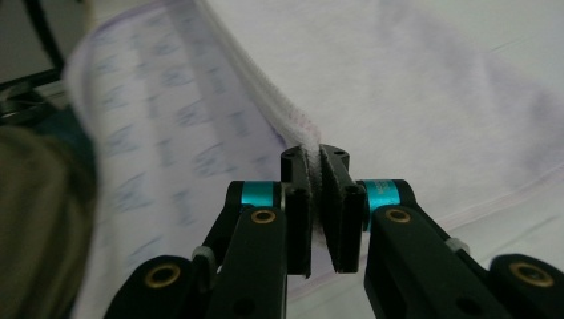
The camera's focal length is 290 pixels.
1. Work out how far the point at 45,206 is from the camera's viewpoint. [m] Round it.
0.26 m.
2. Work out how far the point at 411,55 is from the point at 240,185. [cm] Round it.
I'd say 24 cm.
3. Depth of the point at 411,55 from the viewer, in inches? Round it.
Somewhere near 10 in.
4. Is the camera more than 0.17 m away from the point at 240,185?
No
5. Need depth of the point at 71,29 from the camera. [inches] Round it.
That's 55 in.
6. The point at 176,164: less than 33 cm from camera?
Yes
